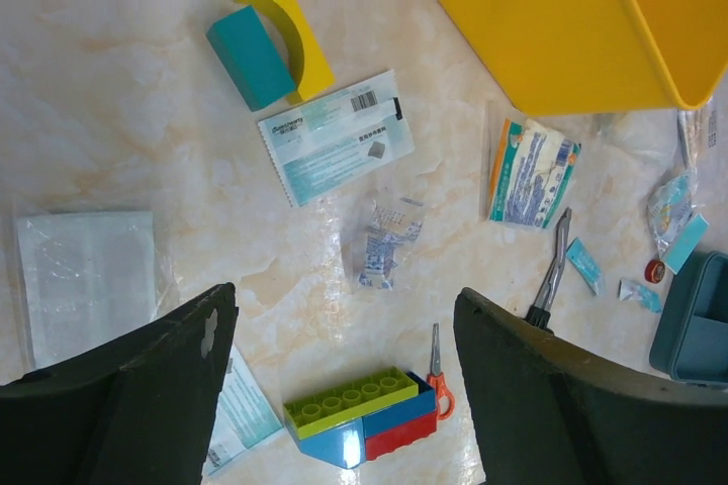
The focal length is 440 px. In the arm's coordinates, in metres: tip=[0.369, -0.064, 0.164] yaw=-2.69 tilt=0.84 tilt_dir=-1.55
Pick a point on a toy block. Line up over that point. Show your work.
Toy block: pixel (237, 35)
Going straight down, the gripper lands at: (244, 245)
Error right in the picture ≈ -0.009 m
Error up in the picture ≈ 0.119 m
Picture right, in the arm's axes = (cos(yaw), sin(yaw)) = (cos(-2.69), sin(-2.69)) = (-0.900, -0.436)
Picture up, in the arm's axes = (-sin(yaw), cos(yaw)) = (0.436, -0.900)
Move = error right × picture right + error up × picture up = -0.009 × (-0.900, -0.436) + 0.119 × (0.436, -0.900) = (0.060, -0.103) m
New position = tip + move = (0.369, -0.064) + (0.060, -0.103) = (0.429, -0.167) m
Length of the move = √(0.060² + (-0.103)²) = 0.119 m
Lined up already (within 0.02 m)? 0.119 ≥ 0.02, so no
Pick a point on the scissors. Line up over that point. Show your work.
Scissors: pixel (436, 374)
Going straight down, the gripper lands at: (244, 245)
Error right in the picture ≈ 0.162 m
Error up in the picture ≈ -0.121 m
Picture right, in the arm's axes = (cos(yaw), sin(yaw)) = (cos(-2.69), sin(-2.69)) = (-0.900, -0.436)
Picture up, in the arm's axes = (-sin(yaw), cos(yaw)) = (0.436, -0.900)
Move = error right × picture right + error up × picture up = 0.162 × (-0.900, -0.436) + (-0.121) × (0.436, -0.900) = (-0.199, 0.038) m
New position = tip + move = (0.369, -0.064) + (-0.199, 0.038) = (0.170, -0.026) m
Length of the move = √((-0.199)² + 0.038²) = 0.203 m
Lined up already (within 0.02 m)? 0.203 ≥ 0.02, so no
